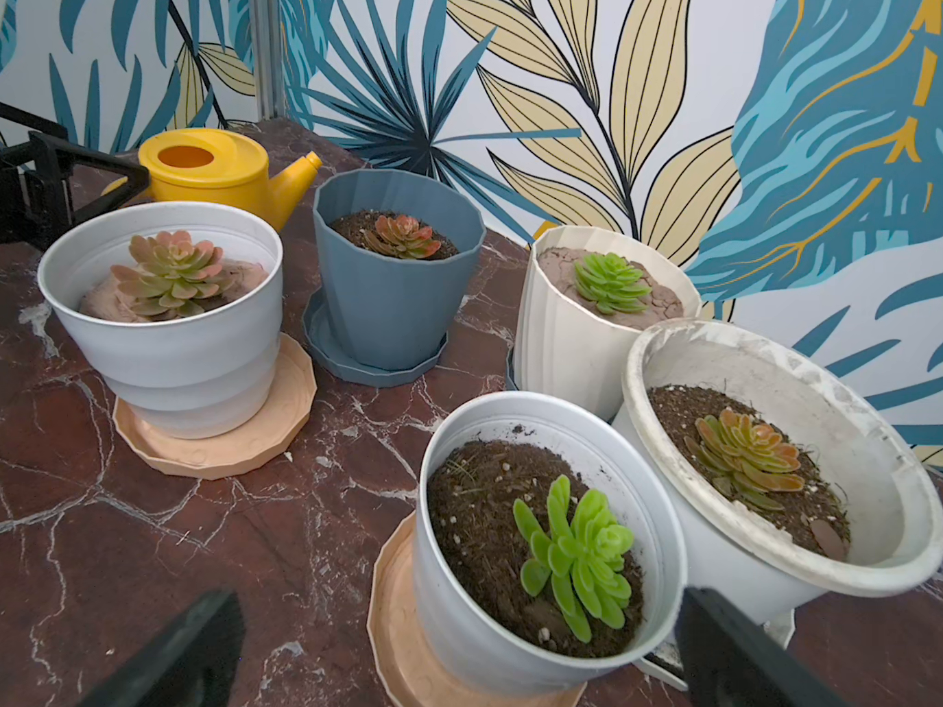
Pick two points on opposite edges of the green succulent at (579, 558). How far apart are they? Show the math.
Physical span ≈ 4.5 cm
Edge pixels: (523, 564), (623, 554)
Span in pixels = √((623 − 523)² + (564 − 554)²) = 100 px
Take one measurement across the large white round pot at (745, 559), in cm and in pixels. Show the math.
Physical span ≈ 16.5 cm
Edge pixels: (709, 321), (839, 591)
Span in pixels = √((839 − 709)² + (591 − 321)²) = 300 px
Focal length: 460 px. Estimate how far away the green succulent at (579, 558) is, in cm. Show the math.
Depth = focal length × physical span ÷ span in pixels = 460 × 4.5 ÷ 100 = 20.7 cm
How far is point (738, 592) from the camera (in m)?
0.23
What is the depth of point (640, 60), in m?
0.49
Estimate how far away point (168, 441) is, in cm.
31.6
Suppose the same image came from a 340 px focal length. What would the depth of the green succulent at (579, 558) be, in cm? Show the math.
Depth = focal length × physical span ÷ span in pixels = 340 × 4.5 ÷ 100 = 15.3 cm
